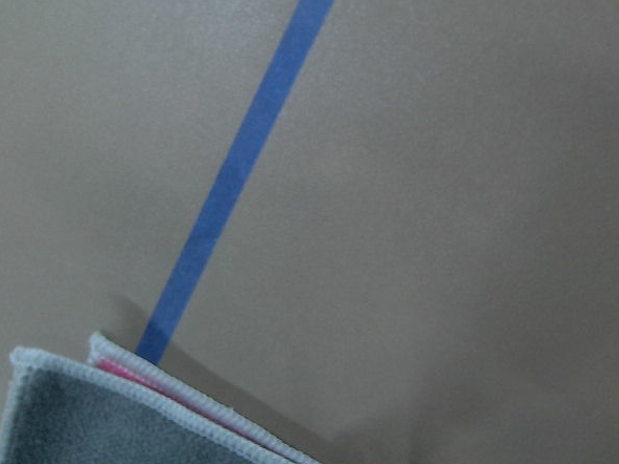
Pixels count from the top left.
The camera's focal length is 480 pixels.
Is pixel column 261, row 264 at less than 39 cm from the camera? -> yes
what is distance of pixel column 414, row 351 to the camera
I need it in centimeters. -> around 14.9 cm
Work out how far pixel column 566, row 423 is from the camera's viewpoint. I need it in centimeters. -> around 13.7 cm
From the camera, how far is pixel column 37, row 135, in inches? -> around 7.3 in
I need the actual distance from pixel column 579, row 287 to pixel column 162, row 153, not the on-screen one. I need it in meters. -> around 0.138 m
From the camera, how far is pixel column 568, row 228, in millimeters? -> around 134 mm
